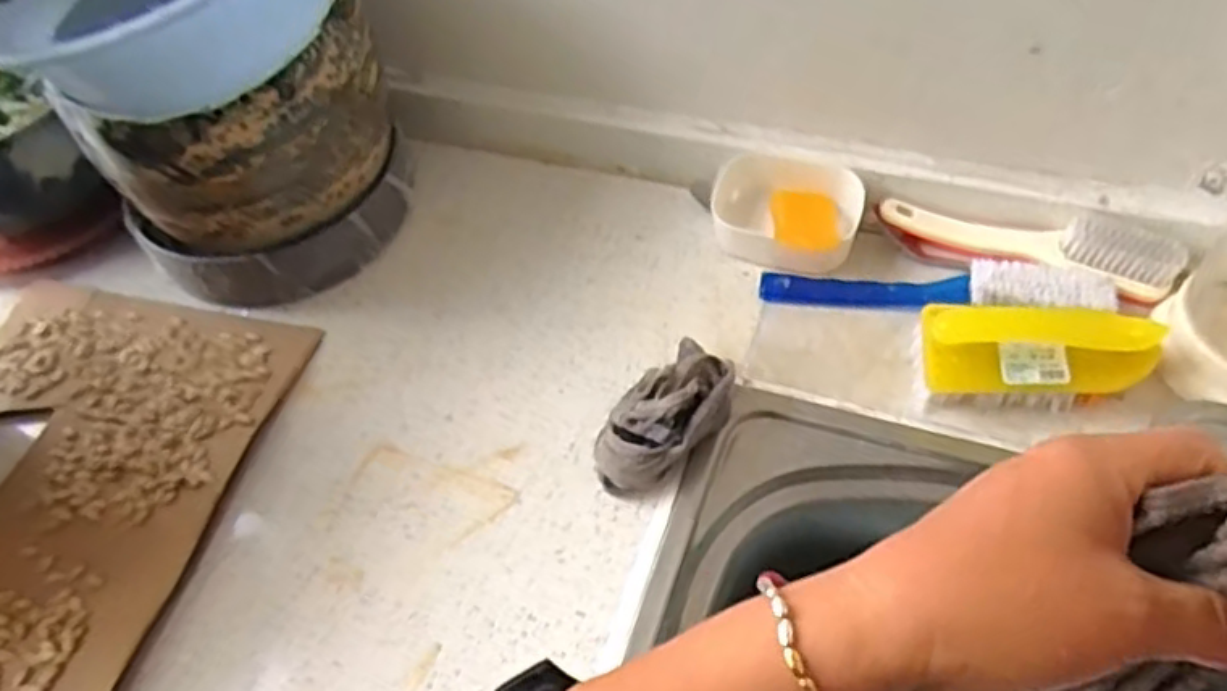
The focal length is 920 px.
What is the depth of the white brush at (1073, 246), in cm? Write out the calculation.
Edge pixels: (886, 198), (1181, 275)
Actual size across the view ≈ 21.3 cm
Apparent size = √((1181 − 886)² + (275 − 198)²) = 305 px
Depth = focal length × actual size ÷ apparent size = 920 × 21.3 ÷ 305 = 64.2 cm
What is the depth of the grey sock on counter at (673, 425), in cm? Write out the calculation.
Edge pixels: (599, 479), (731, 361)
Actual size across the view ≈ 11.2 cm
Apparent size = √((731 − 599)² + (479 − 361)²) = 177 px
Depth = focal length × actual size ÷ apparent size = 920 × 11.2 ÷ 177 = 58.2 cm
